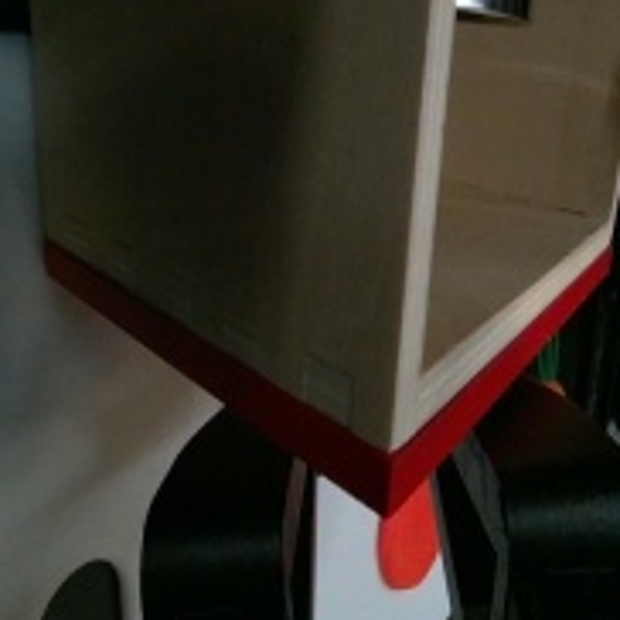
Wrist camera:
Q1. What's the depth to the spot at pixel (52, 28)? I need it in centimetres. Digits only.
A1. 9.0

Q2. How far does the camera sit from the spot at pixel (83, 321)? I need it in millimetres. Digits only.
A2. 117

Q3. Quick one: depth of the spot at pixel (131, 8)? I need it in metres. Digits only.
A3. 0.075

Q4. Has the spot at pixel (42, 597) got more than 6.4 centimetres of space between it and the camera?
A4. Yep

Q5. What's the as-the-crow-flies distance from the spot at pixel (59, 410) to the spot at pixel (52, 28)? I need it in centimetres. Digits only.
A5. 5.9

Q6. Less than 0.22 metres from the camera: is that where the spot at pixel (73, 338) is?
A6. Yep

